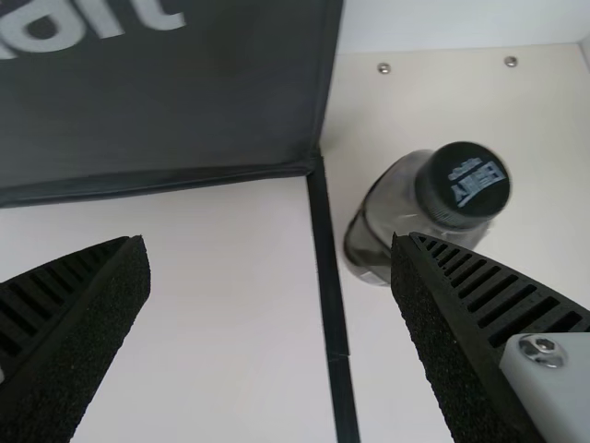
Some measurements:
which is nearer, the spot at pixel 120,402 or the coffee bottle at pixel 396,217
Should be the coffee bottle at pixel 396,217.
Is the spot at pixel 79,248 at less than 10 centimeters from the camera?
No.
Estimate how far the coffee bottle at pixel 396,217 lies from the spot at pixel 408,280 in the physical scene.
Just about 9.6 centimeters.
